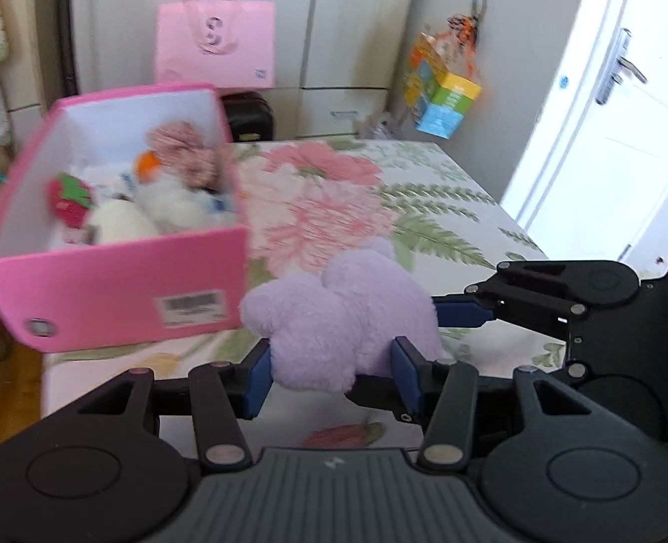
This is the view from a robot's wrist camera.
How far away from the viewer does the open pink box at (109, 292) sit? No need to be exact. Somewhere near 9 in.
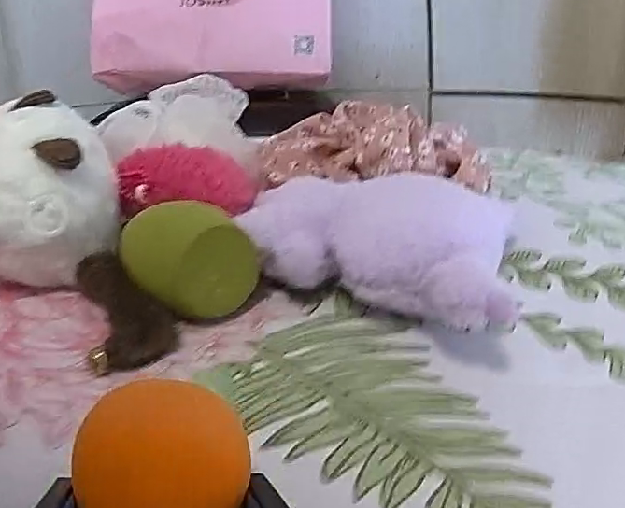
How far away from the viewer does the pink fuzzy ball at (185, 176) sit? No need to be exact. Somewhere near 11 in.
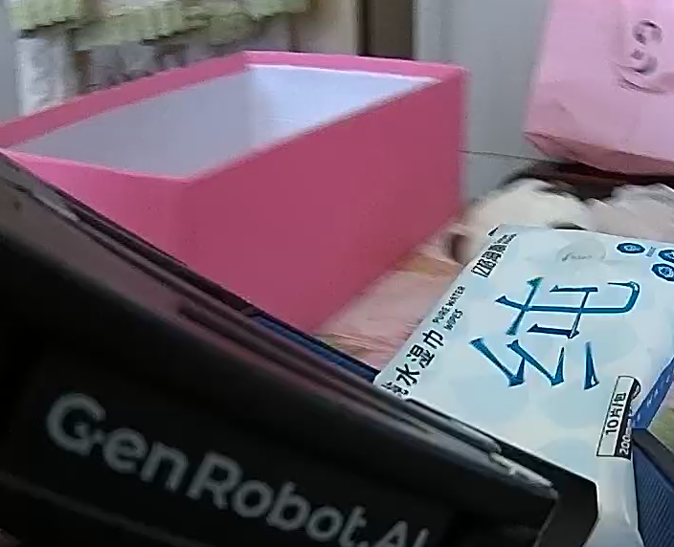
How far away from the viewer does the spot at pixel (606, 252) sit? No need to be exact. Somewhere near 7 in.
